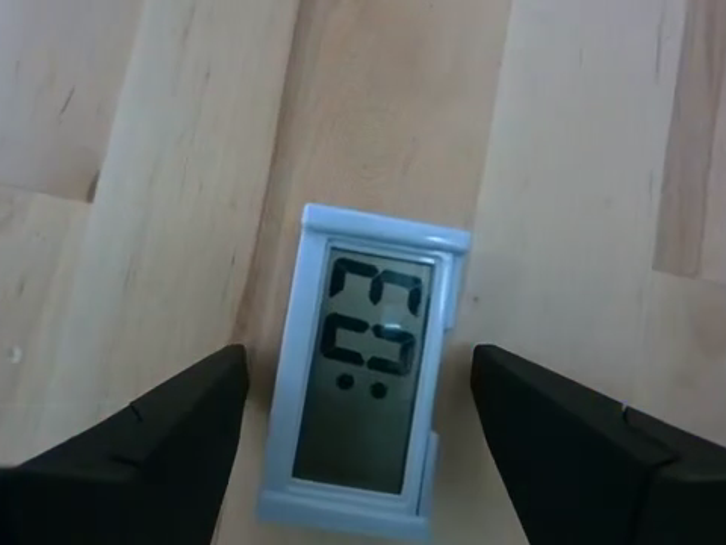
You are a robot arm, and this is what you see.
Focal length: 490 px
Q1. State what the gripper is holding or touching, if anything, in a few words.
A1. Nothing

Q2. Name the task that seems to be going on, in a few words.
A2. Picking up a small digital timer

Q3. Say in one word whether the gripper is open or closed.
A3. Open

